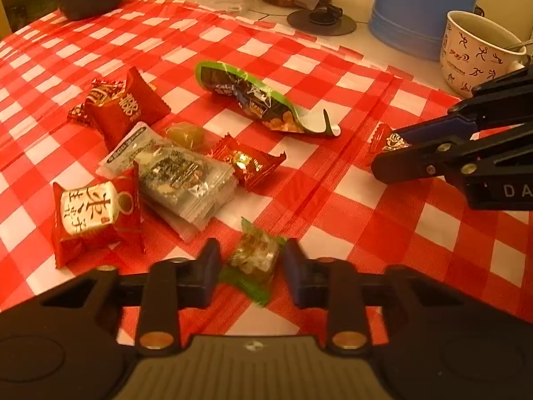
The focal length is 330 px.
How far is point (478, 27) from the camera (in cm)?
26.8
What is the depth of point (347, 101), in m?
0.265
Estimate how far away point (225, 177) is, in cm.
19.0
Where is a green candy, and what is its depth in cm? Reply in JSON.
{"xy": [256, 258], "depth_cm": 15.5}
